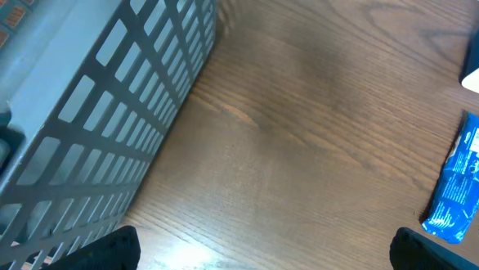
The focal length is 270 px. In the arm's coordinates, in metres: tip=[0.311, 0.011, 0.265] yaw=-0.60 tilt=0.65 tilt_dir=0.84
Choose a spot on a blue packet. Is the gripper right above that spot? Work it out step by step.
Blue packet: at (463, 177)
Spot straight below the gripper: (241, 210)
Gap right in the image ≈ 0.313 m
Gap up in the image ≈ 0.047 m
Image right, in the arm's axes = (cos(yaw), sin(yaw)) = (cos(-0.60), sin(-0.60)) = (0.825, -0.565)
Image up, in the arm's axes = (-sin(yaw), cos(yaw)) = (0.565, 0.825)
Move = gap right × image right + gap up × image up = 0.313 × (0.825, -0.565) + 0.047 × (0.565, 0.825) = (0.285, -0.138) m
Goal = tip + move = (0.311, 0.011) + (0.285, -0.138) = (0.596, -0.127) m
Distance to move = √(0.285² + (-0.138)²) = 0.317 m
Lined up (within 0.02 m)? 0.317 ≥ 0.02, so no
